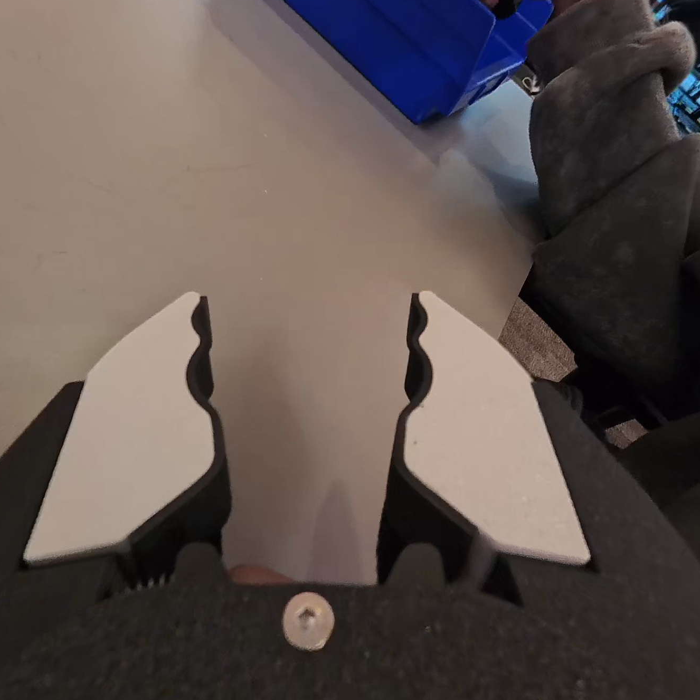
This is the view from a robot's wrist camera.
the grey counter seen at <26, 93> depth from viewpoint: 8 inches.
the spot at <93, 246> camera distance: 7 inches.
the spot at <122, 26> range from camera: 10 inches.
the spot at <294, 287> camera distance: 9 inches.
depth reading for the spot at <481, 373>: 4 inches.
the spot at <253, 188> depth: 10 inches.
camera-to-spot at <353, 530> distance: 7 inches.
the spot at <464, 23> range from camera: 13 inches.
